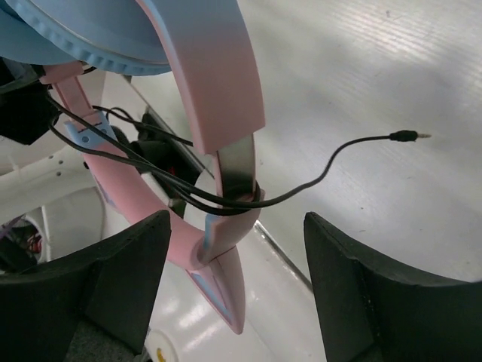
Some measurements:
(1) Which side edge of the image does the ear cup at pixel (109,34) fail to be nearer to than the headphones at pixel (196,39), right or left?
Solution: Right
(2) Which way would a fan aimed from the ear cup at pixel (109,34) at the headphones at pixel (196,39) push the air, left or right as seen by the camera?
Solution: Right
